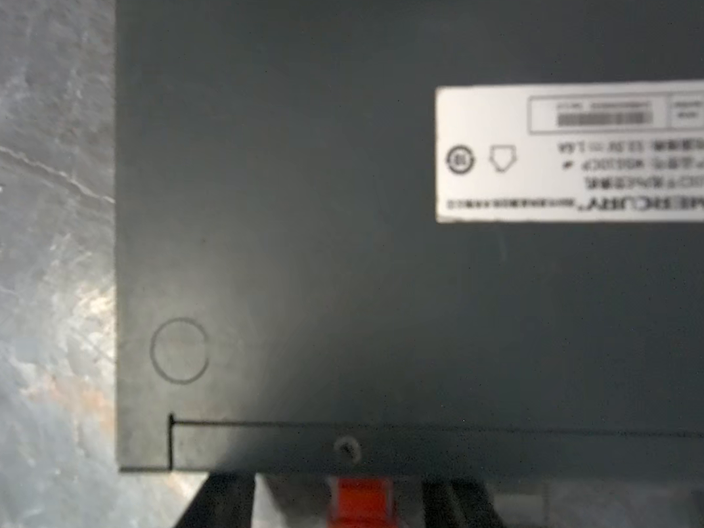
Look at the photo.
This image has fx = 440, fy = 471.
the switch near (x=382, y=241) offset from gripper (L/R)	0.9 centimetres to the right
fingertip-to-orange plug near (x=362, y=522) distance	1.2 centimetres
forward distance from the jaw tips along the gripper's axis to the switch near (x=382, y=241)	0.7 centimetres
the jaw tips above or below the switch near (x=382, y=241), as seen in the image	below
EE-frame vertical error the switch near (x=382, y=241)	4.7 centimetres up
